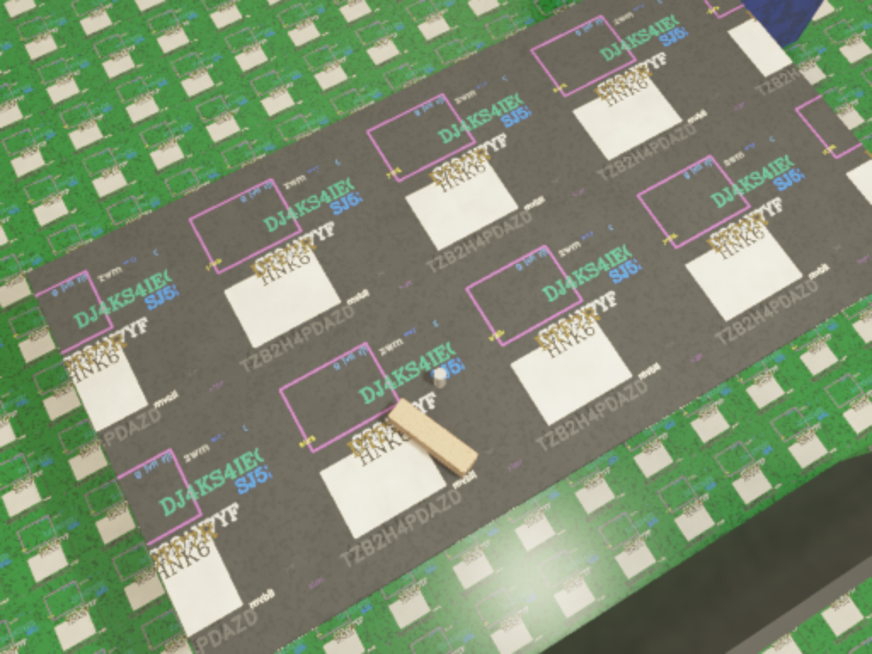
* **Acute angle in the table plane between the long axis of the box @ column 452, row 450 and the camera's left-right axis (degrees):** 37°
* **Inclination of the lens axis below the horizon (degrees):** 72°
